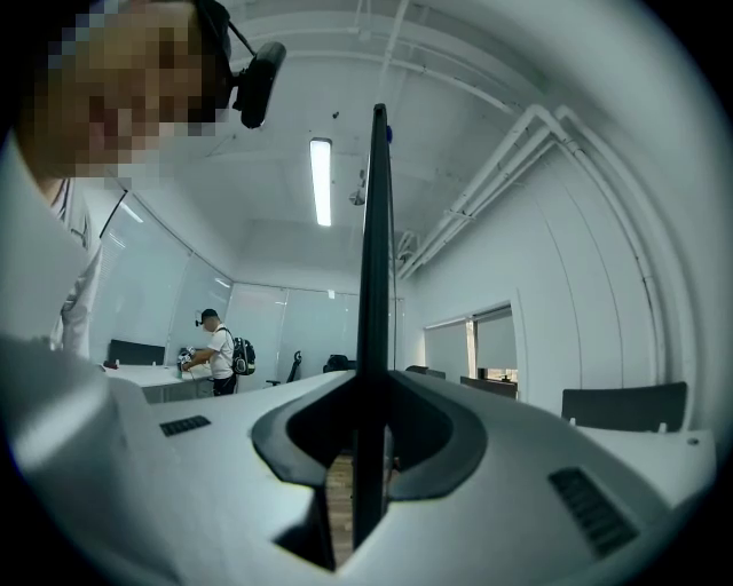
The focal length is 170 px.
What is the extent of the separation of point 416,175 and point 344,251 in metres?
1.892

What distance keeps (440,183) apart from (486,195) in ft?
2.782

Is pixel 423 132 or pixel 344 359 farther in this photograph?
pixel 344 359

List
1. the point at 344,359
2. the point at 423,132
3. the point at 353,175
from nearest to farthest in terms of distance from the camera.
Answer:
the point at 423,132, the point at 353,175, the point at 344,359

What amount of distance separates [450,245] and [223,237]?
3730mm

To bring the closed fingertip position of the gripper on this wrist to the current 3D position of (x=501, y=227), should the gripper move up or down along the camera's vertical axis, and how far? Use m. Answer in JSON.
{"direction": "up", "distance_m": 0.648}

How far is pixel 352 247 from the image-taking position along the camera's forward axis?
3.078 metres

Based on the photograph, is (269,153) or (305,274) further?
(305,274)

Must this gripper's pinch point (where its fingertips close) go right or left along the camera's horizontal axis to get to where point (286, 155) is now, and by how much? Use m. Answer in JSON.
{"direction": "left", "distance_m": 0.988}

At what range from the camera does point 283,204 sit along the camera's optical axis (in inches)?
98.59

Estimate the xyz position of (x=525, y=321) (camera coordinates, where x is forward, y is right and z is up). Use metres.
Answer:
(1.121, 1.290, -0.275)

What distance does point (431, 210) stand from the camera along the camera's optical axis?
2.423m

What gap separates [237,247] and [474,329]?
420.0 cm

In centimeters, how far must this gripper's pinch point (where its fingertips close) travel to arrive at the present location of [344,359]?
281.4

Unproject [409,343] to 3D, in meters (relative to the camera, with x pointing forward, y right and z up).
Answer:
(2.981, 0.741, -1.014)

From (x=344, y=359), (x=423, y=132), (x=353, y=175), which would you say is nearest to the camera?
(x=423, y=132)

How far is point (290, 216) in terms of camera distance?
2770 millimetres

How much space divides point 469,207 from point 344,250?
7.632 ft

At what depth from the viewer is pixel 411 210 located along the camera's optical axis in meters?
2.481

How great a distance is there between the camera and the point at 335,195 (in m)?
2.289

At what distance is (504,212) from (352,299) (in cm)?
257.1

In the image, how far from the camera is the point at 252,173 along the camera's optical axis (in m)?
1.941

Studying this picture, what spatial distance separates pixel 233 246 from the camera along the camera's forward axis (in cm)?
277.4

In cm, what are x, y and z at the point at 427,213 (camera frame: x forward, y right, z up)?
(249.0, 92.5, 115.5)

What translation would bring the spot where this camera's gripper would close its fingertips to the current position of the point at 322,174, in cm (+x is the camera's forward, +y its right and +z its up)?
(135.4, -43.3, 114.1)

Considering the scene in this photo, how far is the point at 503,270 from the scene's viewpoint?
1401mm

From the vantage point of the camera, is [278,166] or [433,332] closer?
[278,166]
